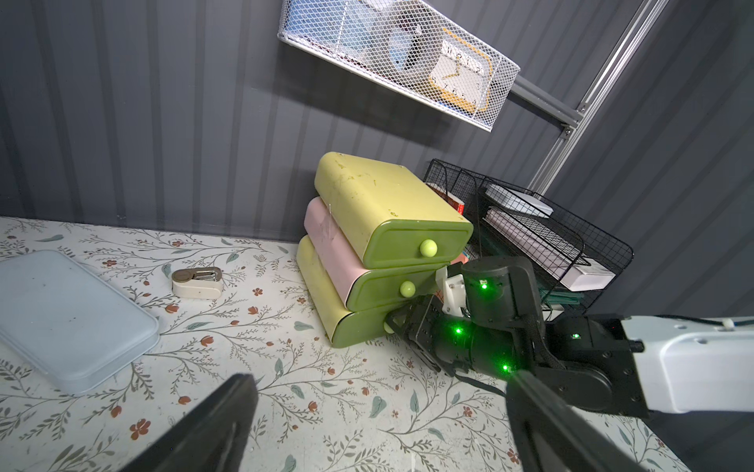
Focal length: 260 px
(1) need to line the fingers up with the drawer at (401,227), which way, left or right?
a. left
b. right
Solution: b
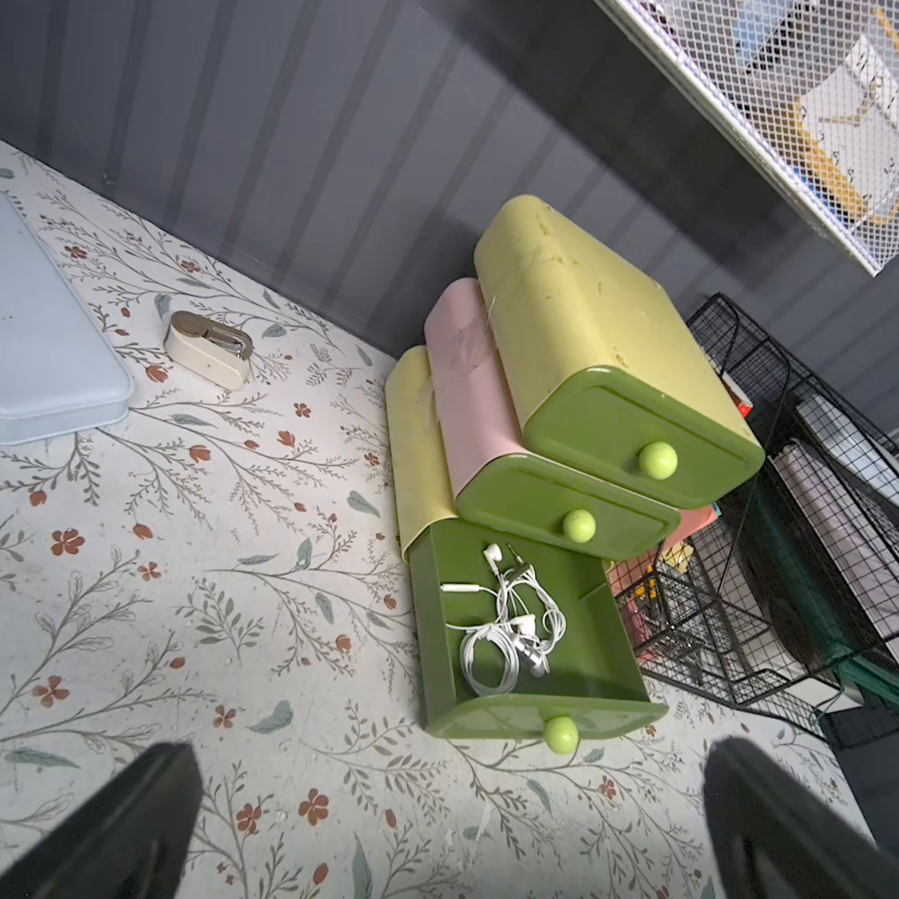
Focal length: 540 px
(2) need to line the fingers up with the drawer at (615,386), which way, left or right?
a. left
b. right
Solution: b
